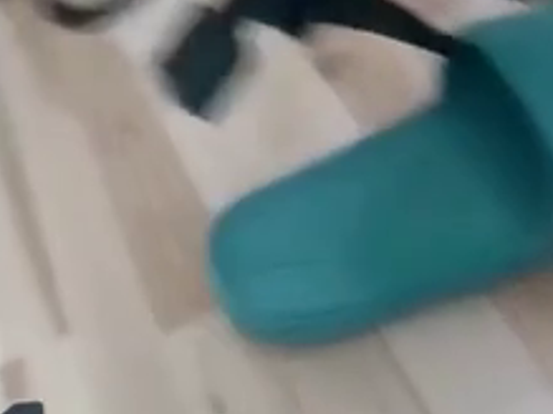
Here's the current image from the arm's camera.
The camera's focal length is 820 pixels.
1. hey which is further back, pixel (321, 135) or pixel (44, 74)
pixel (44, 74)
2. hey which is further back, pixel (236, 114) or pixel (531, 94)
pixel (236, 114)
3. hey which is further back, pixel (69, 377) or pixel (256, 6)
pixel (69, 377)
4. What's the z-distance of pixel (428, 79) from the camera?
approximately 45.9 cm
